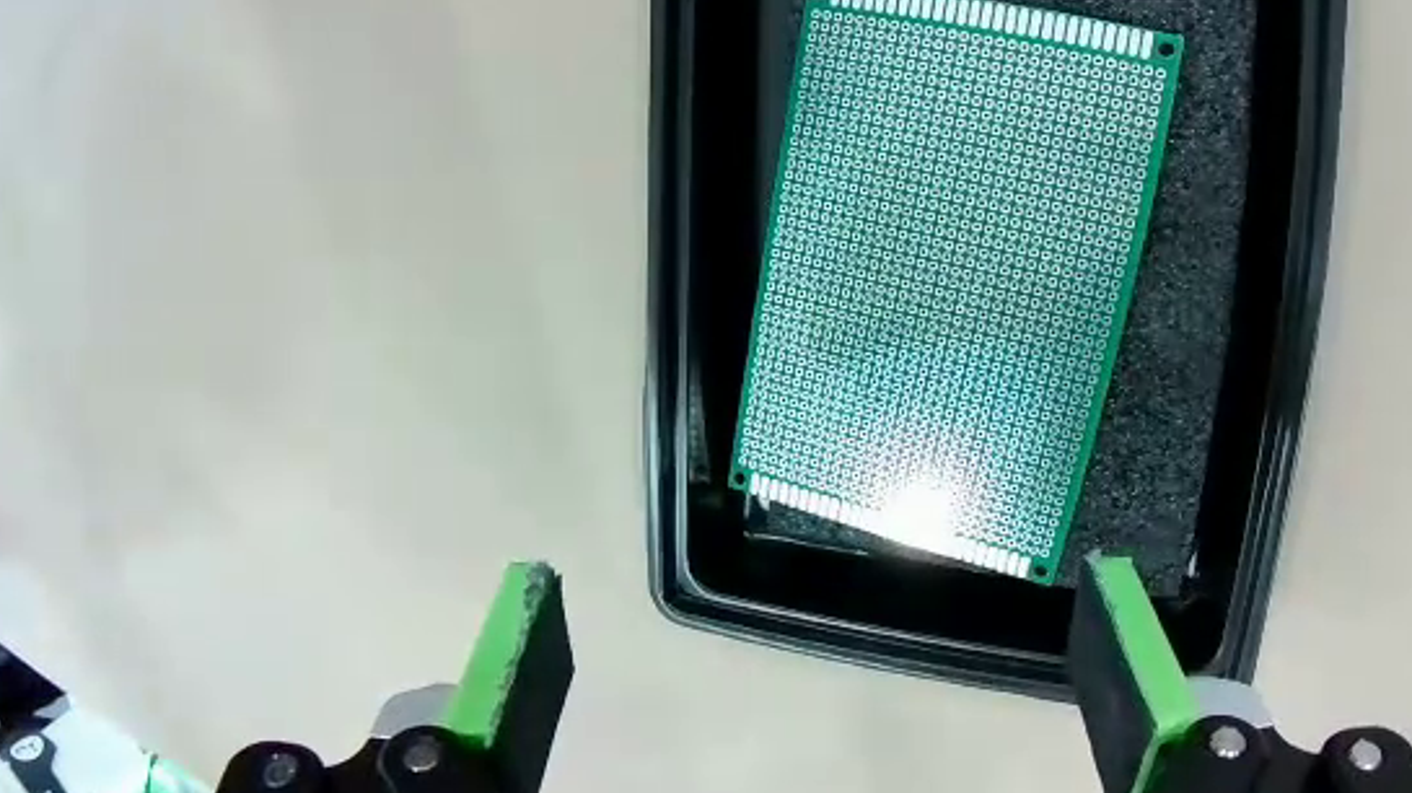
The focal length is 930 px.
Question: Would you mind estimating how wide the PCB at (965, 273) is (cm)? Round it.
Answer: 8

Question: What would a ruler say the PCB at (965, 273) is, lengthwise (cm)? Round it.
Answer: 12

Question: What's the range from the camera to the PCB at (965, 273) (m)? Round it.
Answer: 0.20

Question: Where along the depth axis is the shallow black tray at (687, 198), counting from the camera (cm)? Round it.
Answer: 19

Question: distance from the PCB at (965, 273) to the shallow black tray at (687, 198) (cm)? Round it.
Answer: 6

